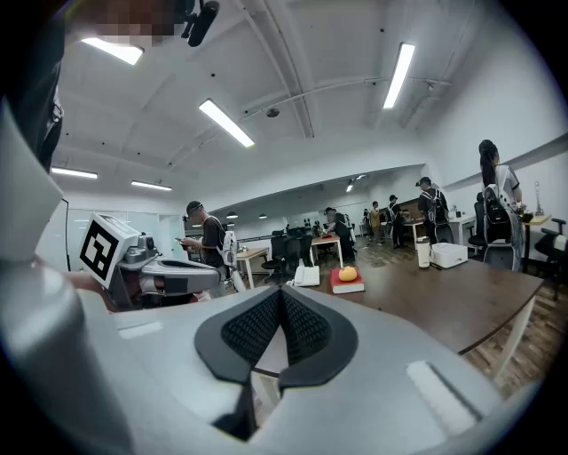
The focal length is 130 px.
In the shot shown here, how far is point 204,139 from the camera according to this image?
274.8cm

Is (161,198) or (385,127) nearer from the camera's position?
(385,127)

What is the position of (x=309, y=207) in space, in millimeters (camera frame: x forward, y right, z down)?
(5542, 1022, -588)

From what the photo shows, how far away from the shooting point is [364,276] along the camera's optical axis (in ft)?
2.452

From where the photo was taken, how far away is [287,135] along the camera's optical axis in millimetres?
3155

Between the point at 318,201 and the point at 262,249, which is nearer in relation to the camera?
the point at 262,249

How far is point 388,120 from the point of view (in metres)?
2.324

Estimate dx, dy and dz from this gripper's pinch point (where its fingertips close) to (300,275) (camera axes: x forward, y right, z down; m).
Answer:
(0.749, 0.110, 0.314)

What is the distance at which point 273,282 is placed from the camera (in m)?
2.786

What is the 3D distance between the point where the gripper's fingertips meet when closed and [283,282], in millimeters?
2853

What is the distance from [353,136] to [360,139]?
0.189 metres

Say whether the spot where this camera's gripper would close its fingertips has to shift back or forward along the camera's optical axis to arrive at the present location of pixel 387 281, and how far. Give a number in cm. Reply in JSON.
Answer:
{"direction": "forward", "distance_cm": 49.4}

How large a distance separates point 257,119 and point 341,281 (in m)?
3.312

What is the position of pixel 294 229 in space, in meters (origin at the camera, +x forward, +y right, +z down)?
(2.056, 0.142, 0.129)

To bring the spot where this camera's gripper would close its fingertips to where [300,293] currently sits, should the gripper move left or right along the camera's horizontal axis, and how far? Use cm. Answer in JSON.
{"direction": "right", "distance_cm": 1.9}

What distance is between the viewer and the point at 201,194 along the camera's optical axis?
156.20 inches

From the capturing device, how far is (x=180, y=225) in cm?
421.0

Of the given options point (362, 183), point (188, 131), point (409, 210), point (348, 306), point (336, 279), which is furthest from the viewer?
point (362, 183)

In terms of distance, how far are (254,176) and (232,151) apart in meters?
1.023

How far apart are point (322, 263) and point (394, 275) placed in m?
3.185

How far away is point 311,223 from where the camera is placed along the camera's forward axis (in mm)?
5411

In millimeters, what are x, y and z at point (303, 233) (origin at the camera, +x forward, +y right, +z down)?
(2118, 304, 190)

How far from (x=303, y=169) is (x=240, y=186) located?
1.814m

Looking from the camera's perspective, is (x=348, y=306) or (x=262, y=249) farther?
(x=262, y=249)

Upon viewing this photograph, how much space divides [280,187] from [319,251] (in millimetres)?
2600

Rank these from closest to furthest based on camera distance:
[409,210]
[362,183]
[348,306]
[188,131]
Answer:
[348,306], [188,131], [409,210], [362,183]

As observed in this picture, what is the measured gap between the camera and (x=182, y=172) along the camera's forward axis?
355.5 cm
